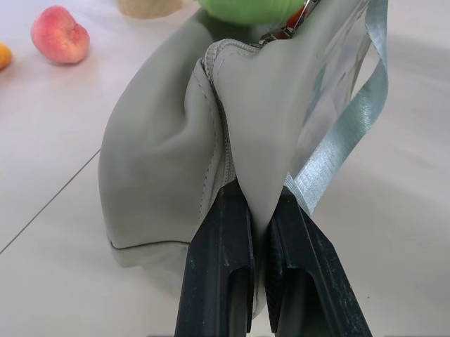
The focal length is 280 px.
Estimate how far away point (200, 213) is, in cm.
11.3
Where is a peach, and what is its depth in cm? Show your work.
Pixel: (59, 43)
Edge pixels: (42, 55), (76, 22)
Apparent span = √((76 - 42)² + (55 - 22)²) = 47 px
Physical span ≈ 5.6 cm
Depth = focal length × physical span / apparent span = 280 × 5.6 / 47 = 33.4 cm
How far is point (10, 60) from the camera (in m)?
0.344
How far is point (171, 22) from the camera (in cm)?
41.4
